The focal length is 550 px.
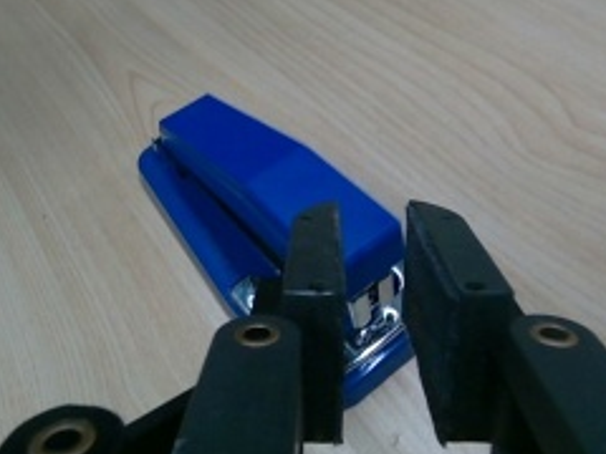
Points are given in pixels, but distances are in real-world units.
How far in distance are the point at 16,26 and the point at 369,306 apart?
0.29m

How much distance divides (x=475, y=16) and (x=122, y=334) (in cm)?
22.1

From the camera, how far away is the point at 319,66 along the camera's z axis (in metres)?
0.26

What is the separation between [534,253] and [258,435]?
0.519 feet

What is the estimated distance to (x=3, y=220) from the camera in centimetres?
23.3

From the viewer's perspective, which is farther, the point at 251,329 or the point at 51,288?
the point at 51,288

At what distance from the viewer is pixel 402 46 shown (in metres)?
0.26

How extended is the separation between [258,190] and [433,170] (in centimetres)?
9.6

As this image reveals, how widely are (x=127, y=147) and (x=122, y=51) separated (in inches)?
2.97

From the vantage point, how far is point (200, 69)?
0.902ft

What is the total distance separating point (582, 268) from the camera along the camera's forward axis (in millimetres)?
181

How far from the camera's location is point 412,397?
16.5 cm

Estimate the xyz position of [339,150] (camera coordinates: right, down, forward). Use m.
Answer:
(0.016, -0.032, 0.229)

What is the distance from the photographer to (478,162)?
0.21 metres

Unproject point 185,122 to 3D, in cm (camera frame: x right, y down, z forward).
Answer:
(-4.0, -3.6, 19.1)

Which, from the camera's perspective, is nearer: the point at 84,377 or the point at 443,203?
the point at 84,377

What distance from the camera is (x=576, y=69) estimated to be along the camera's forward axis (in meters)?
0.24

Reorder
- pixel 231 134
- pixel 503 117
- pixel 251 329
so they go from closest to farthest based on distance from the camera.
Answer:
pixel 251 329 → pixel 231 134 → pixel 503 117

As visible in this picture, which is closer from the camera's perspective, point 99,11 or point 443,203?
point 443,203

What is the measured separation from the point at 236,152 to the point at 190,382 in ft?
0.25

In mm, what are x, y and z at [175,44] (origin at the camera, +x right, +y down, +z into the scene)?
(-67, -98, 292)

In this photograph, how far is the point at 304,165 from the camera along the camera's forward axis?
0.484 ft

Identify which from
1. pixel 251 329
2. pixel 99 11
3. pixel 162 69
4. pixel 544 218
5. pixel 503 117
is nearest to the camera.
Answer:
pixel 251 329
